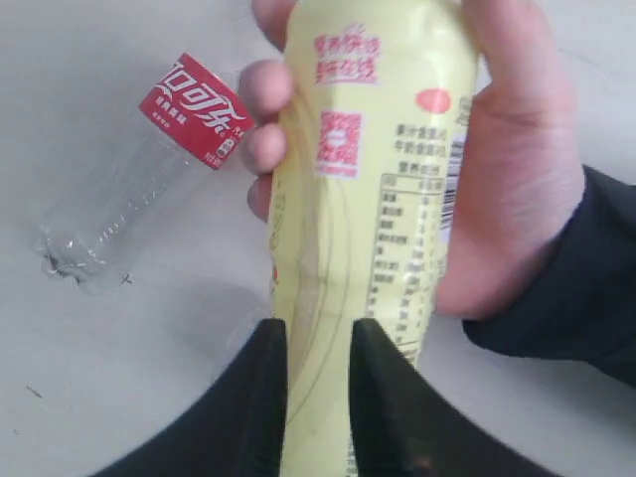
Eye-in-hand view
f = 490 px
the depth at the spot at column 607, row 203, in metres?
0.18

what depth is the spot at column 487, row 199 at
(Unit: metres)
0.18

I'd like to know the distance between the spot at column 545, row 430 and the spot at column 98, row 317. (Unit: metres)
0.32

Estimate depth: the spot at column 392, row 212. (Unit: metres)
0.14

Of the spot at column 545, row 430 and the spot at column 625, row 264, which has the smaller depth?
spot at column 625, row 264

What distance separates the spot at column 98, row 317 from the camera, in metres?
0.36

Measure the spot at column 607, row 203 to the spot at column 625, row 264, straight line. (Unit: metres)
0.02

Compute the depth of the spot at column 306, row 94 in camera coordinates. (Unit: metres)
0.14

